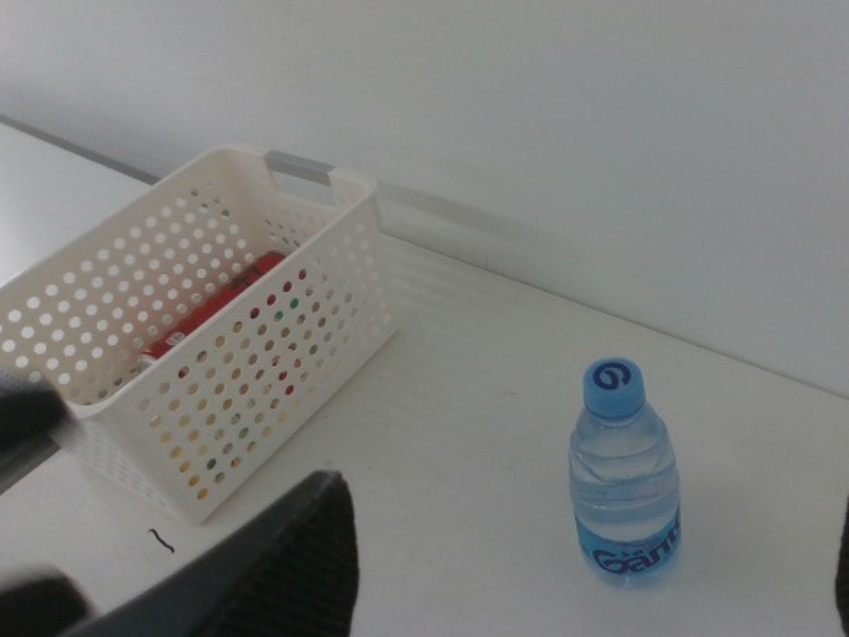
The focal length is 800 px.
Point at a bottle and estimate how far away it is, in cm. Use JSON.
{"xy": [619, 453], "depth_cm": 41.6}
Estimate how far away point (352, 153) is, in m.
0.73
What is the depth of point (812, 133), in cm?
45.2
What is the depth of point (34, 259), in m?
0.83
